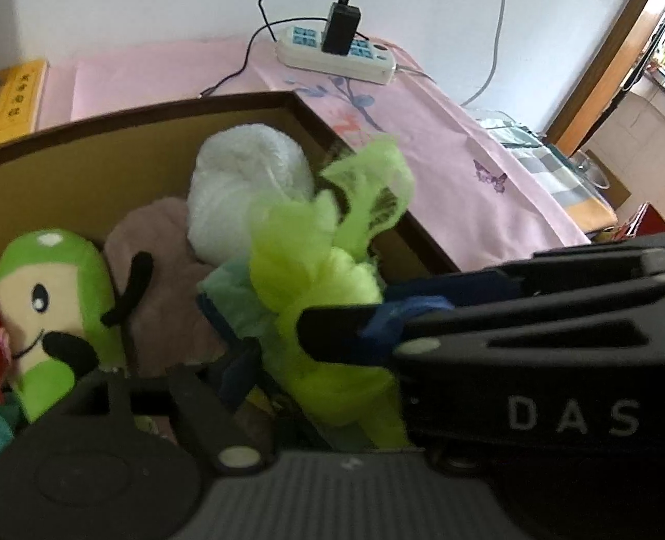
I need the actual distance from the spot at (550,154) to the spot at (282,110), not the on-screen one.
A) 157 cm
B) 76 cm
B) 76 cm
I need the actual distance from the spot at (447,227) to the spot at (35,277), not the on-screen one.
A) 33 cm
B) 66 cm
A) 33 cm
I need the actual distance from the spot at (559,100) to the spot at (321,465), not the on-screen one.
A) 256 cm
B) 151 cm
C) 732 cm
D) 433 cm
B) 151 cm
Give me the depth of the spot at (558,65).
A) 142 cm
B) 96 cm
B) 96 cm
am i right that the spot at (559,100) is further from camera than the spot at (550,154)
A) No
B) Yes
B) Yes
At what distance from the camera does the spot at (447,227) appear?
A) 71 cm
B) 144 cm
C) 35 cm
C) 35 cm
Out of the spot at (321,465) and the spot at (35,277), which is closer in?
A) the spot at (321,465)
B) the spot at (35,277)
A) the spot at (321,465)
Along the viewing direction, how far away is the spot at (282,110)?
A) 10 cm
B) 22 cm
B) 22 cm
